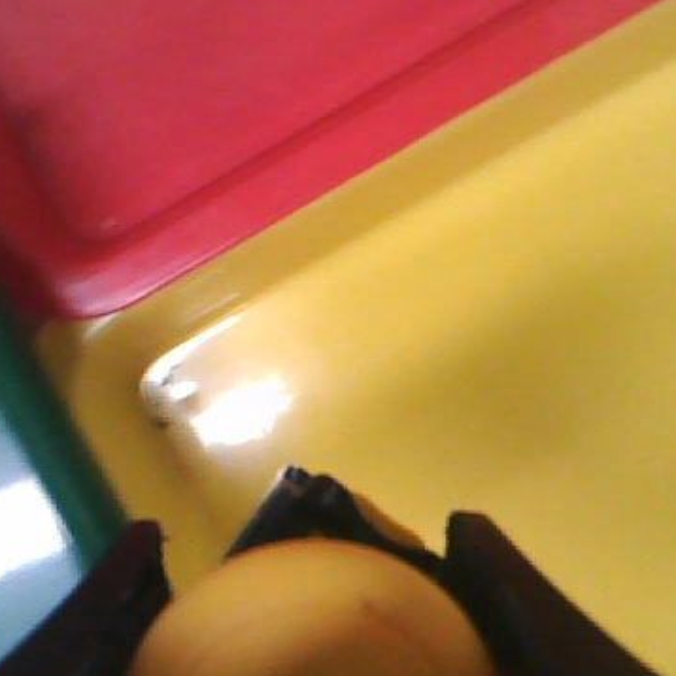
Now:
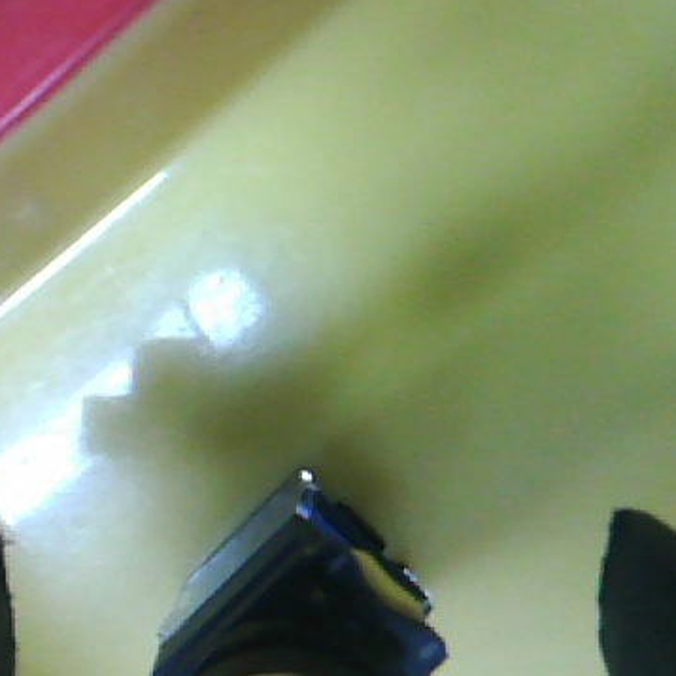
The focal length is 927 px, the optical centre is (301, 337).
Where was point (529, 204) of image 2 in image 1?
[625, 263]
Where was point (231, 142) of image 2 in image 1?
[451, 198]
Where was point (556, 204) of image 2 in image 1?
[642, 265]
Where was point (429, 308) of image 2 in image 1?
[556, 316]
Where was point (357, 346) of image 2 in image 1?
[507, 333]
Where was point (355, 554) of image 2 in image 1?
moved
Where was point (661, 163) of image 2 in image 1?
out of view
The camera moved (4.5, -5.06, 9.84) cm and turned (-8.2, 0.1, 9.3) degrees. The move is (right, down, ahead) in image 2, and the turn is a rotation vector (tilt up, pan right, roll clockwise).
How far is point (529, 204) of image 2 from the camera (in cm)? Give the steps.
Match in image 1: (625, 263)
Lens distortion: small
With the camera's turn undone = (625, 263) rotated by (8.2, -0.1, -9.3) degrees = (604, 74)
Disparity in y = 74 - 204 = -130 px
Pixels from centre = 74 - 337 = -263 px
Depth = (focal length * move down - pixels from centre * move ahead) / disparity = (927 * (-5.06) - (-263) * 9.84) / (-130) = (-4690.62 - (-2587.92)) / (-130) = -2102.7 / (-130) = 16.2 cm
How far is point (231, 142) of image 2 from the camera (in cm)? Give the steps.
Match in image 1: (451, 198)
Lens distortion: small
With the camera's turn undone = (451, 198) rotated by (8.2, -0.1, -9.3) degrees = (418, 36)
Disparity in x = 418 - 231 = 187 px
Pixels from centre = 418 - 301 = 117 px
Depth = (focal length * move right - pixels from centre * move ahead) / disparity = (927 * 4.5 - 117 * 9.84) / 187 = (4171.5 - 1151.28) / 187 = 3020.22 / 187 = 16.2 cm
